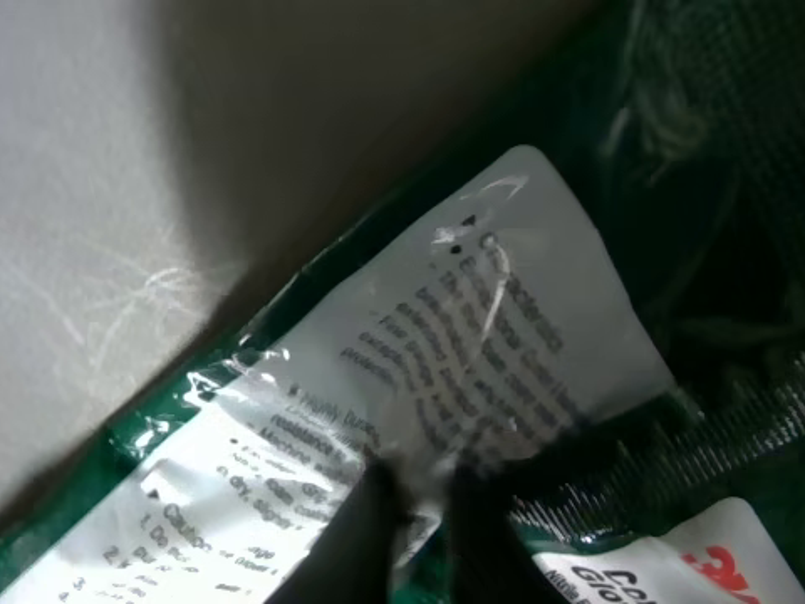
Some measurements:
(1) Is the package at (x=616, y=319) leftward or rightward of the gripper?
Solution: Compared with the jaws, the package at (x=616, y=319) is off to the right.
